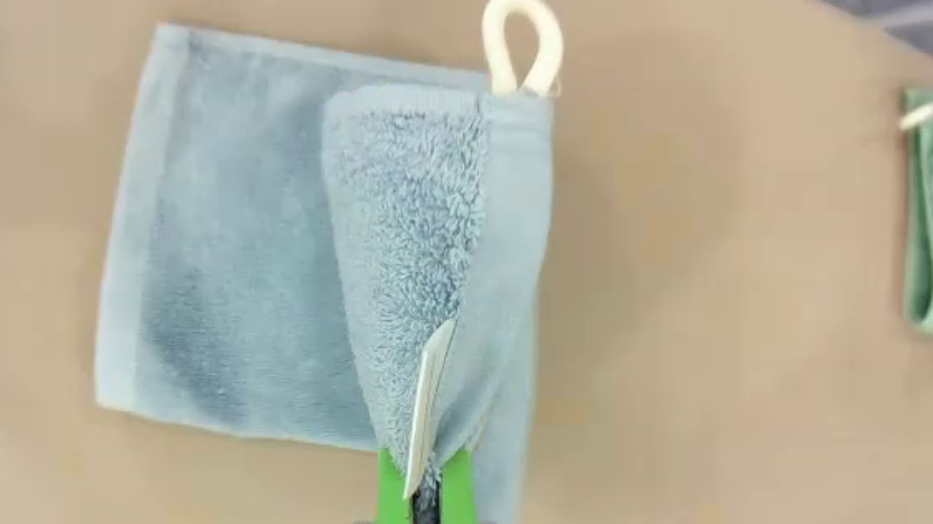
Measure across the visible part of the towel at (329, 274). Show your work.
Real span ~ 18.0 cm
Edge pixels: (303, 441), (364, 57)
Span in the image = sqrt((364 - 303)**2 + (441 - 57)**2) = 389 px
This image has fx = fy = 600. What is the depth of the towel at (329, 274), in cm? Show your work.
Depth = focal length * real span / span in the image = 600 * 18.0 / 389 = 27.8 cm
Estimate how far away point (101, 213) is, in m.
0.25
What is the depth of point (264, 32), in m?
0.24
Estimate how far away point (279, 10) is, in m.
0.24
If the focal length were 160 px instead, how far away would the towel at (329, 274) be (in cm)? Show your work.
Depth = focal length * real span / span in the image = 160 * 18.0 / 389 = 7.4 cm
